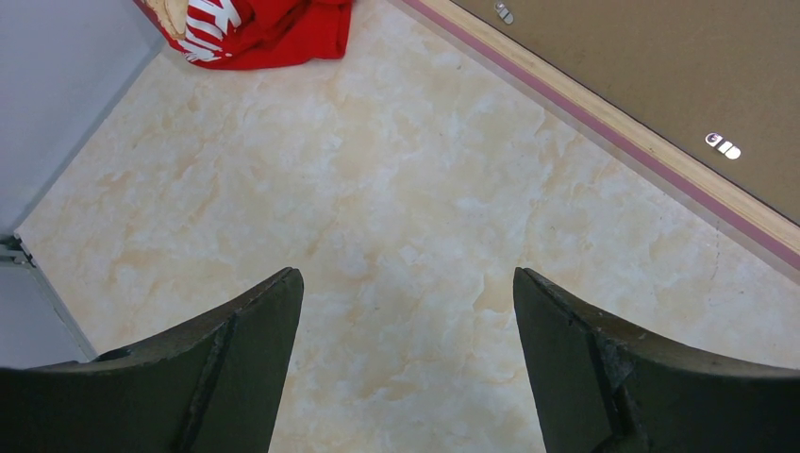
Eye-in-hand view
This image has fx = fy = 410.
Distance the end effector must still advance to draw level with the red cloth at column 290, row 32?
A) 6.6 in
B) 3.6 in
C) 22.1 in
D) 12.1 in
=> D
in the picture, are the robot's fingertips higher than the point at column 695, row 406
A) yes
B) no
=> A
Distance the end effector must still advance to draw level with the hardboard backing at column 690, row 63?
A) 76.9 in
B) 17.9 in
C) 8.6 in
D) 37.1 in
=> C
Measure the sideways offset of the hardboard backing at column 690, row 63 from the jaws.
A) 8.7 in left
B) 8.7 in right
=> B
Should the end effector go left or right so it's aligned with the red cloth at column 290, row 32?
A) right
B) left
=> B
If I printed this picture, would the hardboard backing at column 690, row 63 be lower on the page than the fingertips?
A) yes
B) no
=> B
